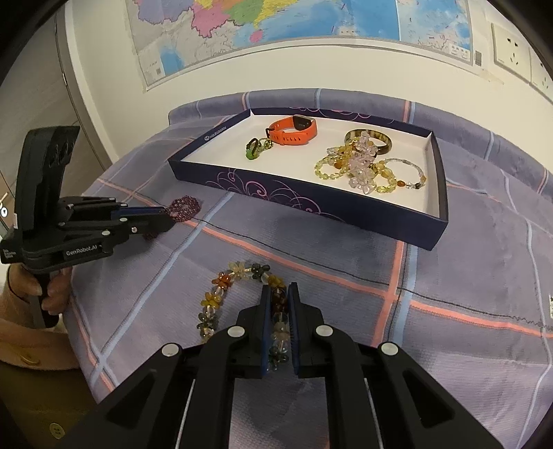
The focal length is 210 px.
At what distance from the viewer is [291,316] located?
9.2 cm

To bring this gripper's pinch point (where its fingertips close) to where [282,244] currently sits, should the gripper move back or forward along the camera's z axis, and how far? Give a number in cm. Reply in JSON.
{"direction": "forward", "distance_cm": 2.6}

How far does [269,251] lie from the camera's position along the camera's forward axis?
0.15 m

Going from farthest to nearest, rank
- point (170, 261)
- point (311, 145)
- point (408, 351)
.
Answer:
point (311, 145) → point (170, 261) → point (408, 351)

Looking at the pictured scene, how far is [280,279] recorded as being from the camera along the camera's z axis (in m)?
0.14

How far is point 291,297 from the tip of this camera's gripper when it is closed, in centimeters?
2.7

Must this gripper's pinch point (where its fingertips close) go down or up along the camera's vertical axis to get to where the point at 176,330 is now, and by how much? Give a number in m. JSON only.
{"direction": "down", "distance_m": 0.024}

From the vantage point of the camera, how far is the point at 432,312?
10.0 centimetres

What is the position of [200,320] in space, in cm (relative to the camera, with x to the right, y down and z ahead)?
(-5.0, 5.3, 12.4)

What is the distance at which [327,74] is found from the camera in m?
0.30

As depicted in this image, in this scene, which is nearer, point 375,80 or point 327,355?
point 327,355

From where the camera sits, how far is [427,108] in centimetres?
23.7

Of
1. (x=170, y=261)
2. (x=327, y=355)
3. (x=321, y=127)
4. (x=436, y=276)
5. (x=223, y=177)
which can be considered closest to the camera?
(x=327, y=355)

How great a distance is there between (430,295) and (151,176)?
1.193 ft

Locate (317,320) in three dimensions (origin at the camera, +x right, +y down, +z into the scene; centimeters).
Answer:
(1.7, 3.6, 8.7)

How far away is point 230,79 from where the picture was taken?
388 millimetres

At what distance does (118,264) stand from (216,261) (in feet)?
0.38

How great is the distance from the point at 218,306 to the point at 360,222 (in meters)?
0.12

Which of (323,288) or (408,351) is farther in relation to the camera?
(323,288)

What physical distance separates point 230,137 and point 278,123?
0.08 meters

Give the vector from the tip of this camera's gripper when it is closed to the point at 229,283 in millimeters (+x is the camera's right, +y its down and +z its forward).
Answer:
(-33, -7, 8)

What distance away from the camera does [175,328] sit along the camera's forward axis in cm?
12.1

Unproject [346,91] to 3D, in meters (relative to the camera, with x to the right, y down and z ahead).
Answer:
(0.123, -0.265, 0.299)

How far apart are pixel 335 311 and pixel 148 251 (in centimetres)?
17.0

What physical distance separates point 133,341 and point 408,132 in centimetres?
36.7

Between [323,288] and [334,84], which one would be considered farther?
[334,84]

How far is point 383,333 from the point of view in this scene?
3.98 inches
